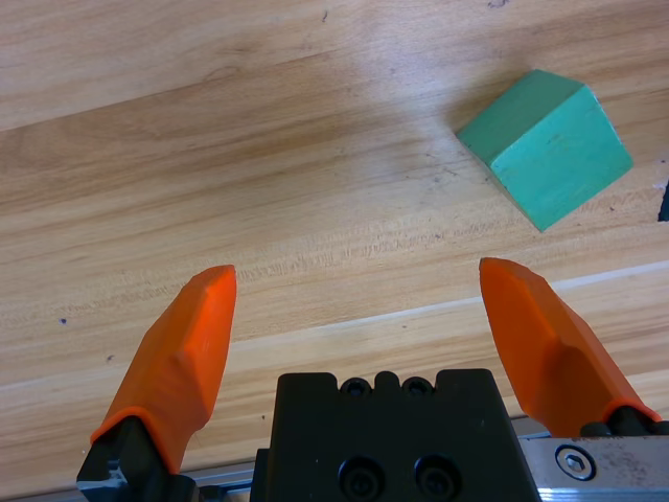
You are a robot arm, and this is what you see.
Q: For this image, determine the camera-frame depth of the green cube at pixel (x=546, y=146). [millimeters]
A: 146 mm
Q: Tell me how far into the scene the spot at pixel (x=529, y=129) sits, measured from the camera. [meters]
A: 0.143 m
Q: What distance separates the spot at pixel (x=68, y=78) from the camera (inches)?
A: 6.5 in
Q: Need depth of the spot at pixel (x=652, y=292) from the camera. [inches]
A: 9.2 in
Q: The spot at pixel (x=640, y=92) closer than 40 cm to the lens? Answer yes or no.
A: yes
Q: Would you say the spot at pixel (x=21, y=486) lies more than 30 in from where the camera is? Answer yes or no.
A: no
